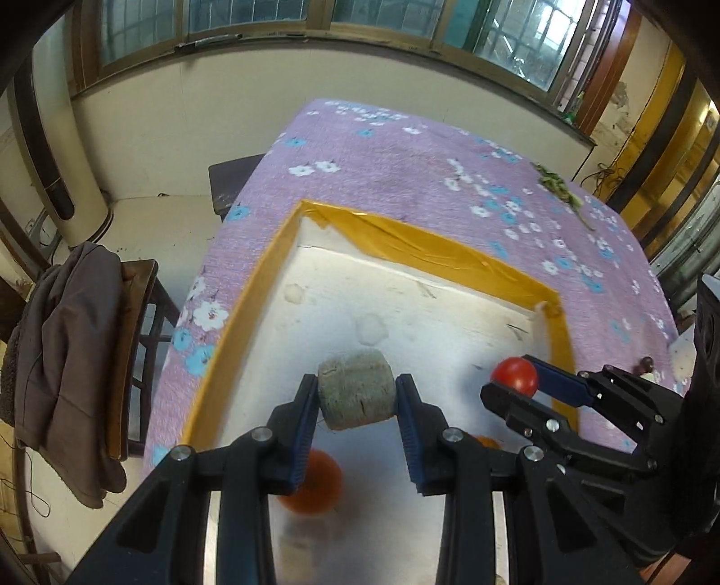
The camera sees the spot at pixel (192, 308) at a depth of 173mm.
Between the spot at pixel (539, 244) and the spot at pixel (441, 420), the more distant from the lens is the spot at pixel (539, 244).
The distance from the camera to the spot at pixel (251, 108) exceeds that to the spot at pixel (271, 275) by 718mm.
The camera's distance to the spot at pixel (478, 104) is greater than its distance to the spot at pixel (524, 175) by 415mm.
